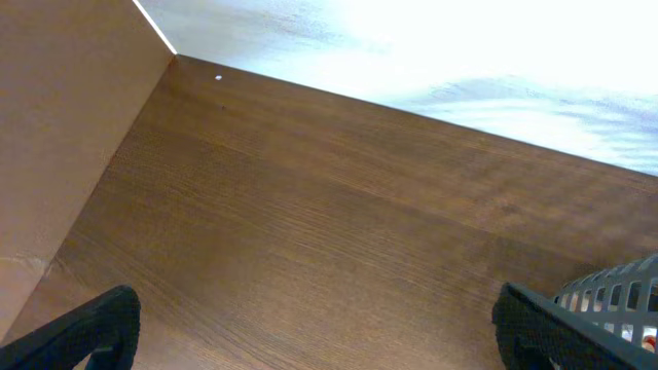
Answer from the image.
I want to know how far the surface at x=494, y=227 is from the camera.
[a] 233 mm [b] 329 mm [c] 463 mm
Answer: [c]
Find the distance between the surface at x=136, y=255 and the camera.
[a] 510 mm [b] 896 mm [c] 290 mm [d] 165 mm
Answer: [a]
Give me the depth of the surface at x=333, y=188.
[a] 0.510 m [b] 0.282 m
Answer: [a]
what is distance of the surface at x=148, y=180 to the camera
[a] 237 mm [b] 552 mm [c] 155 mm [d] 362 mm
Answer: [b]
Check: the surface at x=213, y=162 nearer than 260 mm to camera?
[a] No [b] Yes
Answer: [a]
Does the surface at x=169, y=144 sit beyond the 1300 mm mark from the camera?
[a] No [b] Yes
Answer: [a]
